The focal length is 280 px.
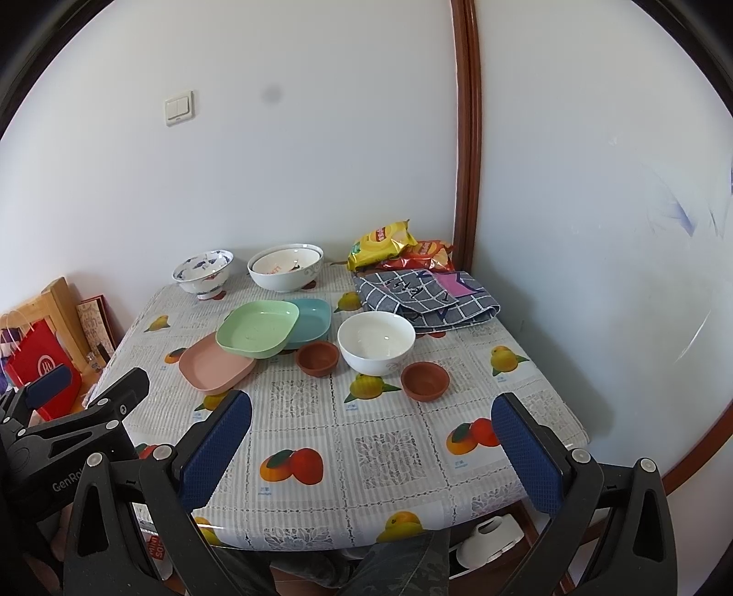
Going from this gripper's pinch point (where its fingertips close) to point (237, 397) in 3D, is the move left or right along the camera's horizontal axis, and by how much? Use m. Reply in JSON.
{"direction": "left", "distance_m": 0.053}

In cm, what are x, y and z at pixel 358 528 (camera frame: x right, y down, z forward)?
(-1.5, 24.0, 24.8)

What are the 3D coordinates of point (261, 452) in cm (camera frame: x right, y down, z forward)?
(-14.8, 18.6, 32.5)

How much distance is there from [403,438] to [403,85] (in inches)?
32.40

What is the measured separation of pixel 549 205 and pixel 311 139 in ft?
1.98

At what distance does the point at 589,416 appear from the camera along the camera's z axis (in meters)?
0.42

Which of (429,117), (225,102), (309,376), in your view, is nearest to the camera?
(309,376)

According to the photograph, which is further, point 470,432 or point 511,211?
point 511,211

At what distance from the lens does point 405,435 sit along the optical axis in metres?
0.35

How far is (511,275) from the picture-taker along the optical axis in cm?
67.1

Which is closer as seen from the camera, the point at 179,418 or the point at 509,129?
the point at 179,418

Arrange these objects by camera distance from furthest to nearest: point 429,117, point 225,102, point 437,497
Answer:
point 429,117 > point 225,102 > point 437,497

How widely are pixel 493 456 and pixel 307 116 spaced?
0.82 meters

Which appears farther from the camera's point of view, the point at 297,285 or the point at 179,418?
the point at 297,285

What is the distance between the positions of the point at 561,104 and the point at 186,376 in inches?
34.67

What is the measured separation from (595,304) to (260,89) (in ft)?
2.97

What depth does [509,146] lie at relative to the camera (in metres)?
0.56

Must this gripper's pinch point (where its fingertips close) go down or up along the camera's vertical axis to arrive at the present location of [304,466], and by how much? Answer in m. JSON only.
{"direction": "down", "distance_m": 0.157}

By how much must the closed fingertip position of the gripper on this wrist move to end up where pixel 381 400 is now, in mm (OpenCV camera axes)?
(12, 92, 273)

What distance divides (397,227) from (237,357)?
48.5 centimetres

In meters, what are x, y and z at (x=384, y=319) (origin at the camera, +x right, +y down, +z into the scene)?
(0.020, 0.012, 0.488)

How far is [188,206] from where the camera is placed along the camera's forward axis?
2.086ft

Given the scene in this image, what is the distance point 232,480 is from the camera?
11.17 inches

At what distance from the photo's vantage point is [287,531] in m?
0.24

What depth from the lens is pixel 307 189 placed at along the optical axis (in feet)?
2.31

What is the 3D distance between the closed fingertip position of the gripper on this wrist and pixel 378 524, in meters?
0.23

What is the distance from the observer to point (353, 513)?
0.26m
